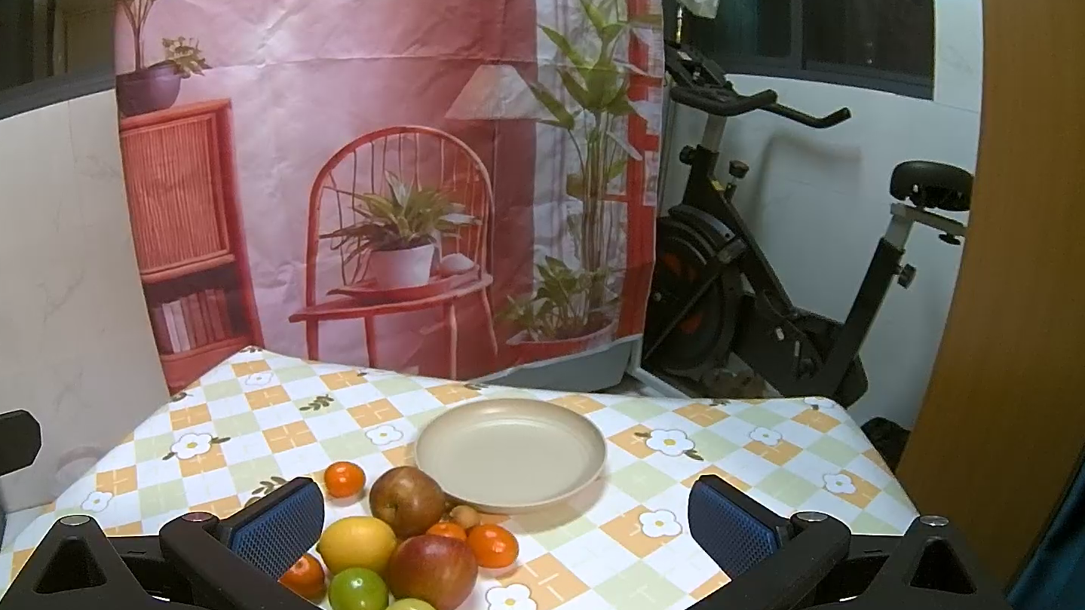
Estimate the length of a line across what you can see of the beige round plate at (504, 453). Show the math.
Physical size ~ 19.7 cm
Edge pixels: (415, 455), (605, 455)
Size in pixels = 605 - 415 = 190 px
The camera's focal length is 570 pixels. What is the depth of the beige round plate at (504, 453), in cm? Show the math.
Depth = focal length * physical size / size in pixels = 570 * 19.7 / 190 = 59.1 cm
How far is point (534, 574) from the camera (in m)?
0.45
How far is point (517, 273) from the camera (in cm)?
133.1
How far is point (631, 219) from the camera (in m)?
1.44
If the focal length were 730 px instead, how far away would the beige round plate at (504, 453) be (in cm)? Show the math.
Depth = focal length * physical size / size in pixels = 730 * 19.7 / 190 = 75.7 cm
